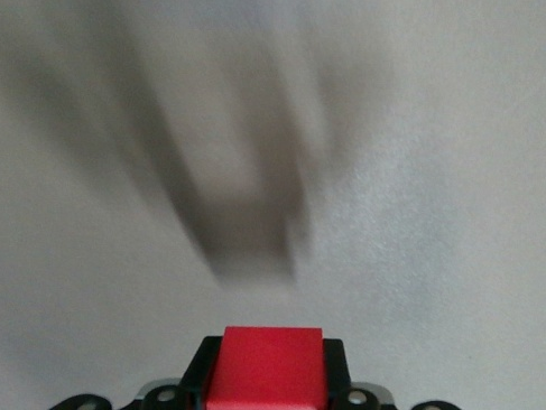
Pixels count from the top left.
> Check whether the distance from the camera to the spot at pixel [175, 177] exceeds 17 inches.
nope
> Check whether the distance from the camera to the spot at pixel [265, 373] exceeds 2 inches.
yep
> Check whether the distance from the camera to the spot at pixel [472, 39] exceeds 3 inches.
yep
